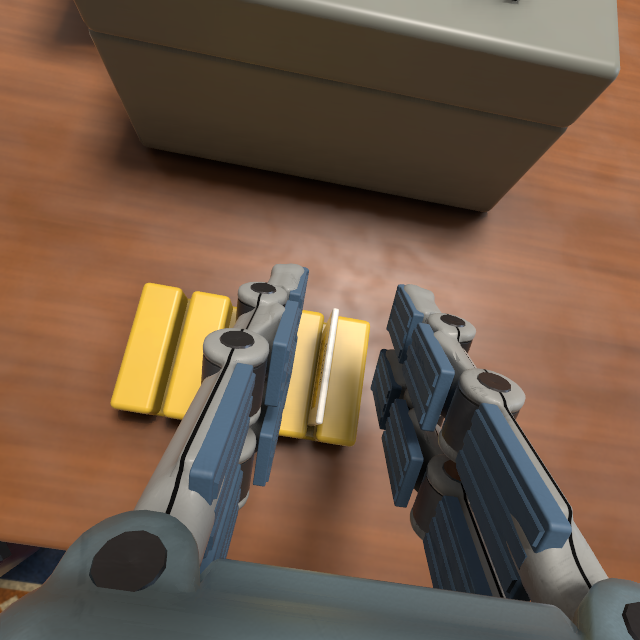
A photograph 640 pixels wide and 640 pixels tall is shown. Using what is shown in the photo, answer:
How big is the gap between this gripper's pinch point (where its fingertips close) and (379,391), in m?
0.023

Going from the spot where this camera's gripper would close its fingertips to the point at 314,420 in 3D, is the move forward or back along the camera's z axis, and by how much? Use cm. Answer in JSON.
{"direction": "forward", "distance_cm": 2.9}

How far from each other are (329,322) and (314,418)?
0.140ft

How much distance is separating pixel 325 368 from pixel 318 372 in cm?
2.5

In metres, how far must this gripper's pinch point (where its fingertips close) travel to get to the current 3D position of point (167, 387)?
0.113

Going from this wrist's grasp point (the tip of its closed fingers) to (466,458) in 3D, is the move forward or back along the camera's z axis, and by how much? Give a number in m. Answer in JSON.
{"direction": "back", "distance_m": 0.054}

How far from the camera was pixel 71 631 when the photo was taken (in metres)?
0.038

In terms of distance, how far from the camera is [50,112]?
0.840ft

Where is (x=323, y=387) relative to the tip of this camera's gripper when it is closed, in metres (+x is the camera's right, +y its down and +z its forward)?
(-0.007, 0.015, 0.027)

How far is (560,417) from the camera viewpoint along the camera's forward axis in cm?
23.7

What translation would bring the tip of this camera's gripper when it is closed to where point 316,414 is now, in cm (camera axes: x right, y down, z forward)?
(-0.9, 2.6, 2.4)

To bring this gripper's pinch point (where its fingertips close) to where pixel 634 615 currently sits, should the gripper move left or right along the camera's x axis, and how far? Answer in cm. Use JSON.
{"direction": "right", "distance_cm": 3.0}

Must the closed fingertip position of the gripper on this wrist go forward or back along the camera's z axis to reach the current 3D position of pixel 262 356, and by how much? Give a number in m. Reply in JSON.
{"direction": "back", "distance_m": 0.055}

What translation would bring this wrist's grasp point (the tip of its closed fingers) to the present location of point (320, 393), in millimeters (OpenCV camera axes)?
(-8, 18, 26)

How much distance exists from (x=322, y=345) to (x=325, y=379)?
0.110 feet

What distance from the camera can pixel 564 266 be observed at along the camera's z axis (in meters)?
0.263

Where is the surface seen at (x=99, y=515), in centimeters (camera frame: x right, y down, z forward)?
(-10.6, 9.4, 20.2)

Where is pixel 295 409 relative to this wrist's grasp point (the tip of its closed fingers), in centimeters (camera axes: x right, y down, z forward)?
(-2.0, 3.0, 5.5)

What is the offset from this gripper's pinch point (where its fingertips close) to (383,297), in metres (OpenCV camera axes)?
(0.029, -0.026, 0.097)

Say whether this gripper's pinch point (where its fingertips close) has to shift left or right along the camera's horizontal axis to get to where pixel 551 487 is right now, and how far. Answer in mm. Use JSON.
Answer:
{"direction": "right", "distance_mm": 31}
